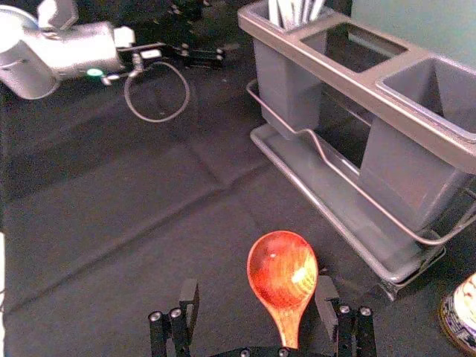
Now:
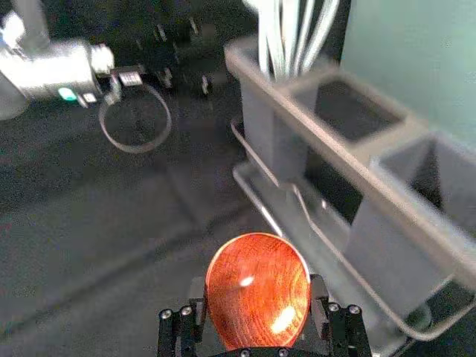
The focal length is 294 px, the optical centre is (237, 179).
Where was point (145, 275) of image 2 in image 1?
[176, 229]
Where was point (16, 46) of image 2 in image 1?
[50, 28]
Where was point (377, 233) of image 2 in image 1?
[387, 152]
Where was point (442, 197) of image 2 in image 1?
[447, 115]
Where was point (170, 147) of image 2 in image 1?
[190, 119]
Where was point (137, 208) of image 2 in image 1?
[164, 174]
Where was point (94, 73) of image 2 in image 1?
[117, 49]
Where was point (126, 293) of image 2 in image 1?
[160, 245]
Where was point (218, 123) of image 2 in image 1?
[233, 94]
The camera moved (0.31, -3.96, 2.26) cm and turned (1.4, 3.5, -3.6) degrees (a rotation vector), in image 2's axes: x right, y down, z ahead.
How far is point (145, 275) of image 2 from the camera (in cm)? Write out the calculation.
Same point in image 1: (176, 229)
Lens distortion: small
With the camera's turn undone = (176, 229) rotated by (-1.4, -3.5, 3.6) degrees = (153, 233)
Shift in y = 233 - 275 = -42 px
Pixels from centre = 233 - 179 = 54 px
Depth = (focal length * move down - pixels from centre * move ahead) / shift = (294 * (-3.96) - 54 * 2.26) / (-42) = (-1164.24 - 122.04) / (-42) = -1286.28 / (-42) = 30.6 cm
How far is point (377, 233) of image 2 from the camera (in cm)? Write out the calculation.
Same point in image 1: (387, 152)
Lens distortion: small
With the camera's turn undone = (387, 152) rotated by (-1.4, -3.5, 3.6) degrees = (366, 169)
Shift in y = 169 - 233 = -64 px
Pixels from centre = 169 - 179 = -10 px
Depth = (focal length * move down - pixels from centre * move ahead) / shift = (294 * (-3.96) - (-10) * 2.26) / (-64) = (-1164.24 - (-22.6)) / (-64) = -1141.64 / (-64) = 17.8 cm
